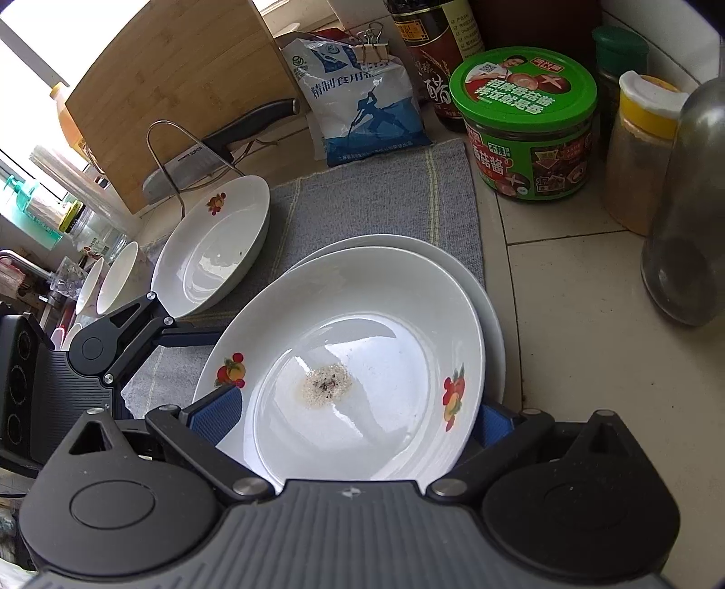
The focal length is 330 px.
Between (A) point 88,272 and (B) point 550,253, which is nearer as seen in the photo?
(B) point 550,253

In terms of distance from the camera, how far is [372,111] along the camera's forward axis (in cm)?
27.3

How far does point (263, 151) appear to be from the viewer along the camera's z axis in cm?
44.1

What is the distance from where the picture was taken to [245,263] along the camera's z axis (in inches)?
11.08

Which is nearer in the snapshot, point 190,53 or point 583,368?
point 583,368

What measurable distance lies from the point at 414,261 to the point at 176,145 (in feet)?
1.260

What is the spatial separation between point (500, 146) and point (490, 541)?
0.210 m

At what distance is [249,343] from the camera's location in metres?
0.193

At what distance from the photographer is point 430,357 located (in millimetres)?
151

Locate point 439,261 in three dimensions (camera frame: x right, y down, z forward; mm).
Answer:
(46, -26, 169)

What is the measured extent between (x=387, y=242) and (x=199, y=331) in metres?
0.144

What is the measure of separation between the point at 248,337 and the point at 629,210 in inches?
10.12

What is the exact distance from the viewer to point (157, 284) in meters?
0.348

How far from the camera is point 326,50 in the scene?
26.1cm

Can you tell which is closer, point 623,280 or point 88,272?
point 623,280

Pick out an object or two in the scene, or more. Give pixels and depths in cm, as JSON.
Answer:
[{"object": "salt bag", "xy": [363, 95], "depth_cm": 27.0}, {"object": "cutting board", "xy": [172, 82], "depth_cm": 30.2}, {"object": "grey mat", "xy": [376, 200], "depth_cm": 28.0}]

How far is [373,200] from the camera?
0.281 metres

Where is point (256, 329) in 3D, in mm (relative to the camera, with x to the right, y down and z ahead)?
(-55, 11, 192)
